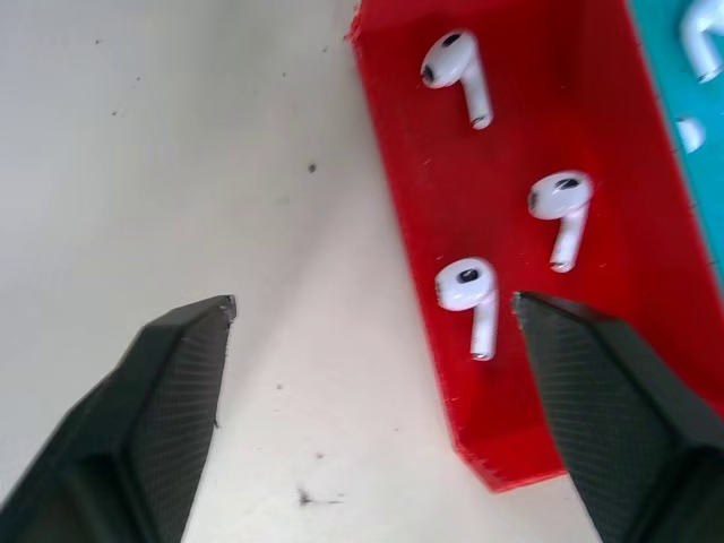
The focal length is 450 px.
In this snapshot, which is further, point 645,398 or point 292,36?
point 292,36

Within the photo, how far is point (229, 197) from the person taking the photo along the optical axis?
0.183 meters

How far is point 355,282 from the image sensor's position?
179mm

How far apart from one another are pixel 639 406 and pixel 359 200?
5.31 inches

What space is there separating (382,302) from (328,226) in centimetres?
3.8

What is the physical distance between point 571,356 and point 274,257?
12.4cm

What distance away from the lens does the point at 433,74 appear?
0.180 metres

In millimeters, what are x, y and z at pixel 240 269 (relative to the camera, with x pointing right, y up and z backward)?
(-46, 1, -179)

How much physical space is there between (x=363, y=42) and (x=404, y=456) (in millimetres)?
171

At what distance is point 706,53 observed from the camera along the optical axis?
0.179 meters

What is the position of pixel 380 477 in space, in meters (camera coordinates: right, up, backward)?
(0.009, -0.078, -0.170)

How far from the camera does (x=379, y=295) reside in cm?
17.8

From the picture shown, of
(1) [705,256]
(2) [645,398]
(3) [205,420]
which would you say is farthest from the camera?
(1) [705,256]

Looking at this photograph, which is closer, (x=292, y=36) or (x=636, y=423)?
(x=636, y=423)

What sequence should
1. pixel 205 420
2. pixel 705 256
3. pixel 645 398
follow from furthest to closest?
pixel 705 256, pixel 205 420, pixel 645 398

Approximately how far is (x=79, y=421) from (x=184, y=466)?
0.064 ft

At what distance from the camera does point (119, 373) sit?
0.067 meters

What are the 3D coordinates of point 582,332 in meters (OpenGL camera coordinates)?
(0.039, -0.010, -0.078)

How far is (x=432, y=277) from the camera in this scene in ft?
0.592

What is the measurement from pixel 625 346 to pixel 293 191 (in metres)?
0.139

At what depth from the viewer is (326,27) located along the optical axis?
0.191 m

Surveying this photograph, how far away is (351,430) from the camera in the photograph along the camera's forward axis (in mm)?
173

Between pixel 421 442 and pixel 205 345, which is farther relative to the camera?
pixel 421 442
